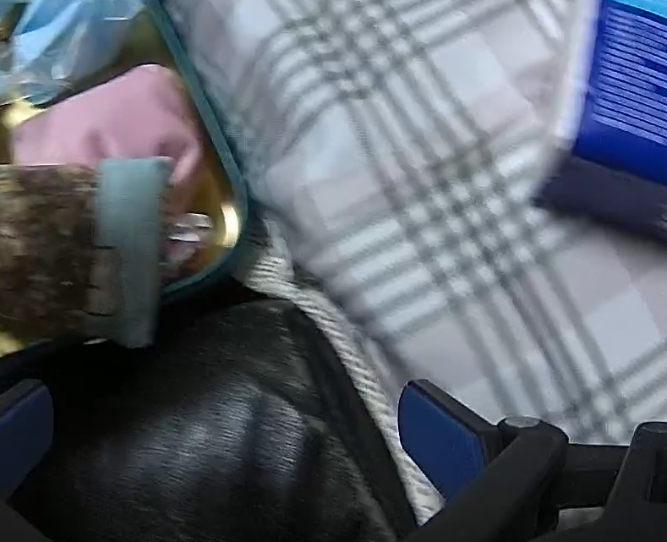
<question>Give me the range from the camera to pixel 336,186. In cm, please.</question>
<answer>23.6 centimeters</answer>
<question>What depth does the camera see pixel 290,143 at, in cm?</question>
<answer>25.6 centimeters</answer>
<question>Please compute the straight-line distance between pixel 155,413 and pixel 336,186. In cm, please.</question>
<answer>11.5 centimeters</answer>
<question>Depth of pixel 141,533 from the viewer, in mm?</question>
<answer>221 millimeters</answer>
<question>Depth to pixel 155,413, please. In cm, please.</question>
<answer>24.3 centimeters</answer>
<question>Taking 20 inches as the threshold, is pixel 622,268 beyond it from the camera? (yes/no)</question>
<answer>no</answer>
